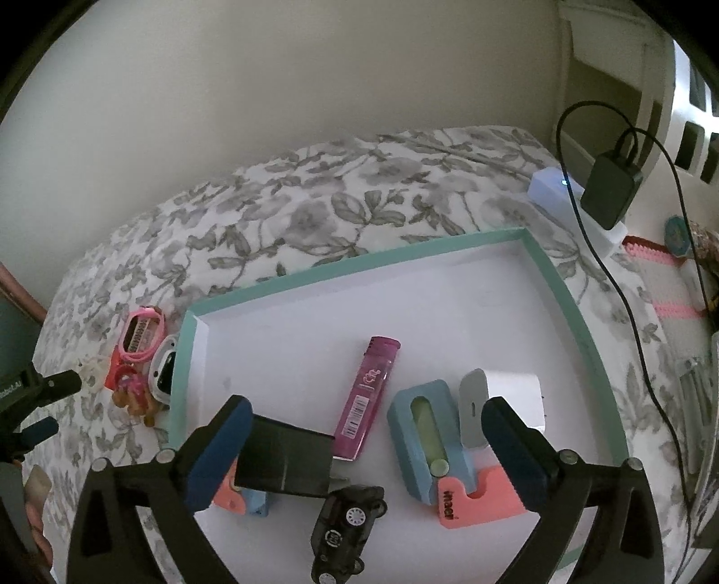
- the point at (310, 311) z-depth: 21.5 centimeters.
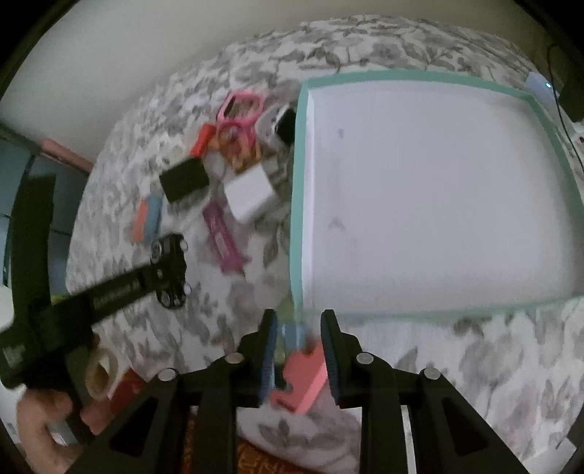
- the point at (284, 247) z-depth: 19.7 centimeters.
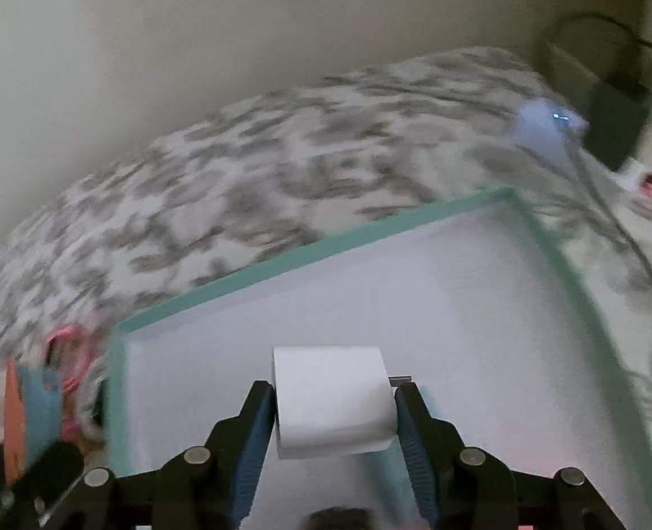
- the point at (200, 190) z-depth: 32.3 centimeters.
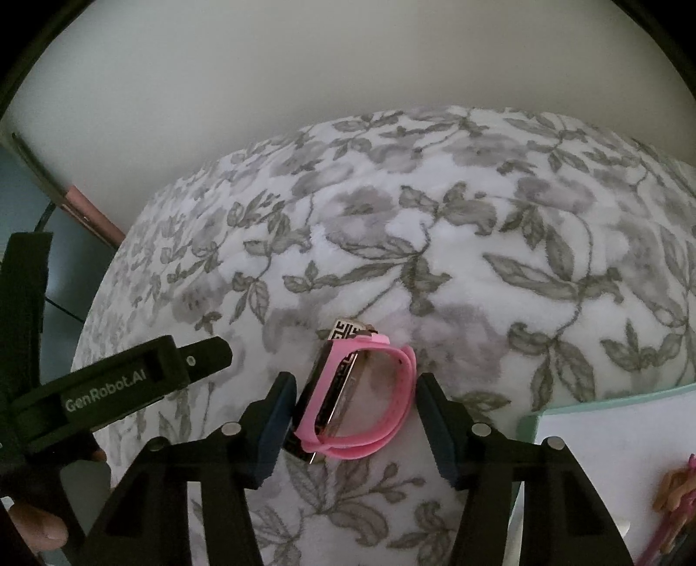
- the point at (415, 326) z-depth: 14.4 centimeters.
